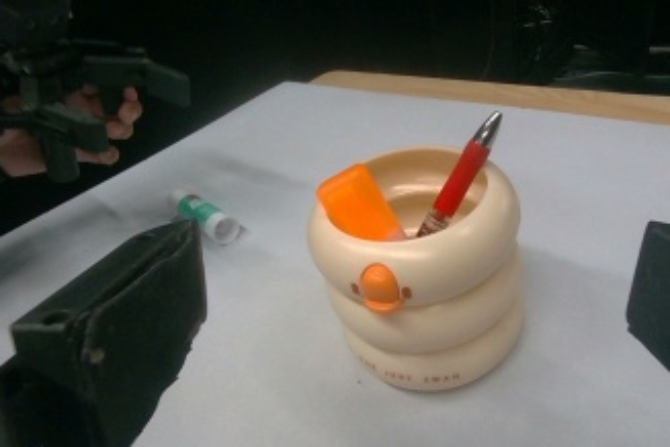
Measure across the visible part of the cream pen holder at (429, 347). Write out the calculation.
True size: about 12.4 cm
Edge pixels: (410, 150), (420, 390)
Size in the image = sqrt((420 - 410)^2 + (390 - 150)^2) = 240 px
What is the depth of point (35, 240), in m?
0.464
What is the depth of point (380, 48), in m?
1.741
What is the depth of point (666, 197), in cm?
31.1
